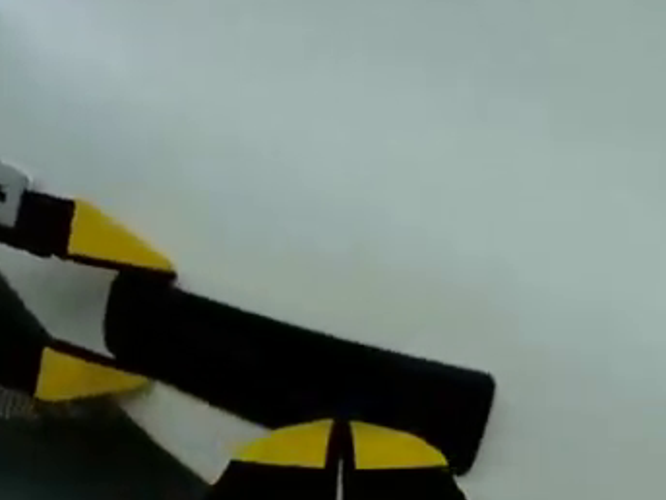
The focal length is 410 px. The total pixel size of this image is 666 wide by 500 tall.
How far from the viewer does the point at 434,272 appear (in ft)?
0.489

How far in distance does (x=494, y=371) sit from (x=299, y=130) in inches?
5.09

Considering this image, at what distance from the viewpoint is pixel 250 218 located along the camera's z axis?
17.1 centimetres

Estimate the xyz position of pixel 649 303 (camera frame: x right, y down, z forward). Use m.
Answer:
(0.125, 0.023, 0.126)

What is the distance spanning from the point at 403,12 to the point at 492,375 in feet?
0.588

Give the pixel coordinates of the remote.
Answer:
(295, 375)

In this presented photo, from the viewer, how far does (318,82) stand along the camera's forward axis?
185 millimetres

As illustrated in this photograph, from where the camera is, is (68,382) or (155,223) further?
(155,223)

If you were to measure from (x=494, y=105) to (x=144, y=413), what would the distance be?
0.662ft

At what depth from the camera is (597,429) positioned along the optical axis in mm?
119

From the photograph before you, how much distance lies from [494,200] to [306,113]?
9.2cm

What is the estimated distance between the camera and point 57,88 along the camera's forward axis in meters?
0.236

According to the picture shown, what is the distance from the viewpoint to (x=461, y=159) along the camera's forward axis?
159 mm

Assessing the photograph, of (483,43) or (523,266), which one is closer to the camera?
(523,266)

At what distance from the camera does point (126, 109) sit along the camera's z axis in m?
0.208

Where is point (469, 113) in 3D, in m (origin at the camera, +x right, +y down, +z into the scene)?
(0.060, -0.059, 0.164)

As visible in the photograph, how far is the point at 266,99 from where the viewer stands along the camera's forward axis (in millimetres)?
188
